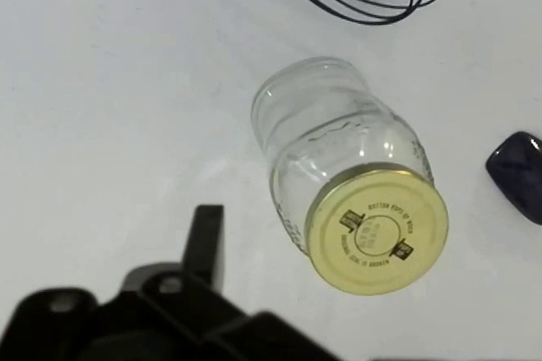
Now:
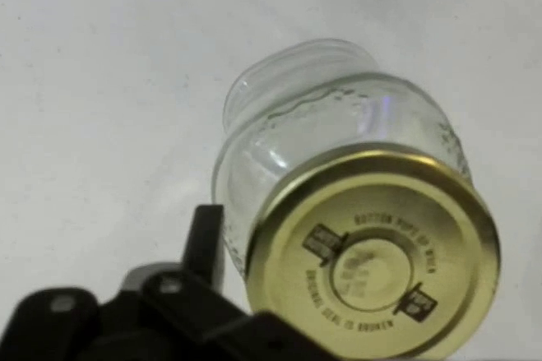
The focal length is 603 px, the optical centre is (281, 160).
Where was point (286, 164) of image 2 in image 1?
[325, 174]
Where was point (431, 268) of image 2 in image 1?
[410, 230]
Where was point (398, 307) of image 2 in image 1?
[392, 252]
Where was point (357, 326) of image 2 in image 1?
[368, 264]
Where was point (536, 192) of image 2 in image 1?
[475, 159]
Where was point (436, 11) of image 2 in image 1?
[403, 32]
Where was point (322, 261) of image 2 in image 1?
[350, 230]
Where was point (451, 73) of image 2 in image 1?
[413, 76]
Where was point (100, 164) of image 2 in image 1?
[156, 151]
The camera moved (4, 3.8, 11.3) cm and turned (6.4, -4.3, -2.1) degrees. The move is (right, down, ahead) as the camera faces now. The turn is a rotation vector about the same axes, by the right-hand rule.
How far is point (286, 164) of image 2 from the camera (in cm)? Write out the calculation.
In image 1: (325, 174)
Lens distortion: small
Without the rotation = (325, 174) rotated by (-6.4, 4.3, 2.1) degrees = (370, 245)
Shift in x = 370 - 286 = 84 px
Pixels from centre = 370 - 281 = 89 px
Depth = (focal length · move right - pixels from centre · move ahead) / shift = (603 · 4 - 89 · 11.3) / 84 = (2412 - 1005.7) / 84 = 1406.3 / 84 = 16.7 cm
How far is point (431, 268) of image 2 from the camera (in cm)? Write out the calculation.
In image 1: (410, 230)
Lens distortion: small
Without the rotation = (410, 230) rotated by (-6.4, 4.3, 2.1) degrees = (457, 307)
Shift in y = 307 - 268 = 39 px
Pixels from centre = 307 - 160 = 147 px
Depth = (focal length · move down - pixels from centre · move ahead) / shift = (603 · 3.8 - 147 · 11.3) / 39 = (2291.4 - 1661.1) / 39 = 630.3 / 39 = 16.2 cm
